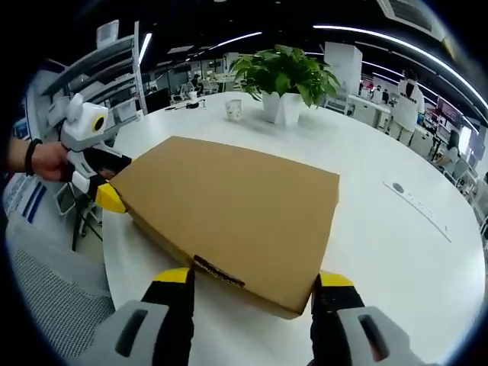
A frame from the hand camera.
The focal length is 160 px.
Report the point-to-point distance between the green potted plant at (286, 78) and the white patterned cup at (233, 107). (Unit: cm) 25.8 cm.
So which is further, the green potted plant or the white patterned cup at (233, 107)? The white patterned cup.
